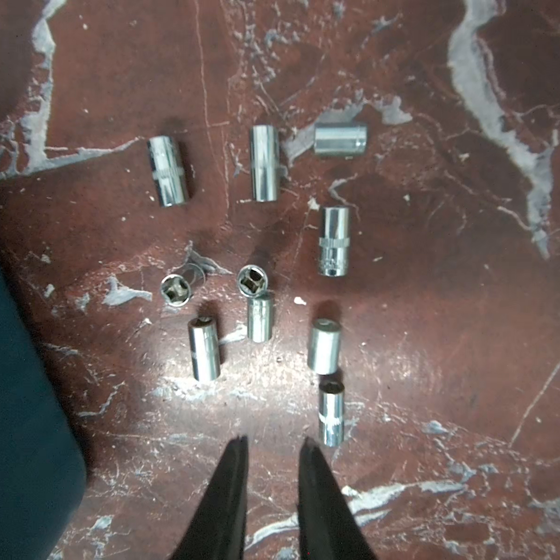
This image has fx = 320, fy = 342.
Prompt: Give the horizontal offset in the image from the fingertips to the small socket located at <325, 329>. Measure in centimetres.
Response: right: 2.3

Prompt: Along the line the hand is pointing, how far ahead of the fingertips does the small socket located at <325, 329> lie, in centimetres? Digits only.
Response: 4.8

Prompt: How far should the fingers shift up or down, in the wrist frame, to be in line with the small socket located at <325, 329>, in centimetres?
Response: up: 0.8

